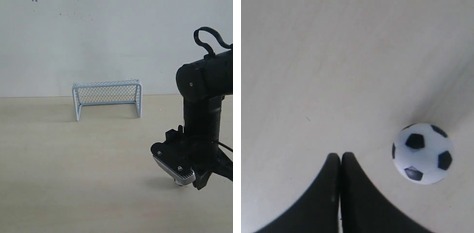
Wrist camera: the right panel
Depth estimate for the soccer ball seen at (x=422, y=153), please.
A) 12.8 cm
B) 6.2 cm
A) 12.8 cm
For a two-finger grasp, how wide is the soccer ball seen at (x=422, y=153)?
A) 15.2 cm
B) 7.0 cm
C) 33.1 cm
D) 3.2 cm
D) 3.2 cm
